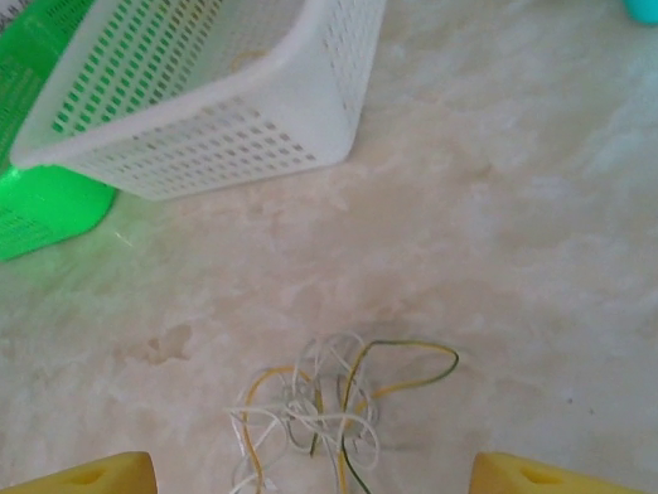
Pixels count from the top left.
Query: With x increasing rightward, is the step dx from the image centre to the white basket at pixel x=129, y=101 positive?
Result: no
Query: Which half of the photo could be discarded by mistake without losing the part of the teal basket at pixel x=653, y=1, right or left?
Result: left
